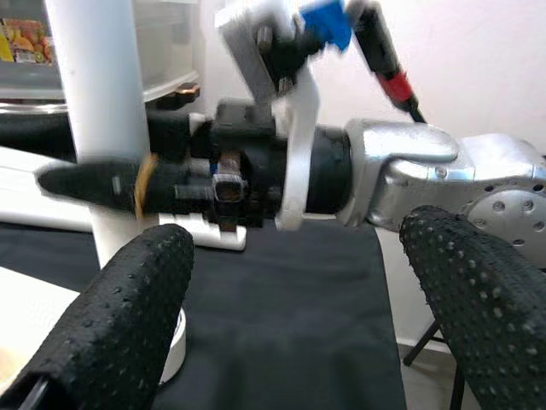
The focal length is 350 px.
From the viewpoint of this shot, is pixel 310,177 under 7cm away? Answer yes or no.
No
From this vantage point, how far off is pixel 264,168? Give it in centimetres. A rough figure will do.
About 15cm
please estimate depth for pixel 258,278
Give it in centimetres. A rough figure will do.
About 35cm
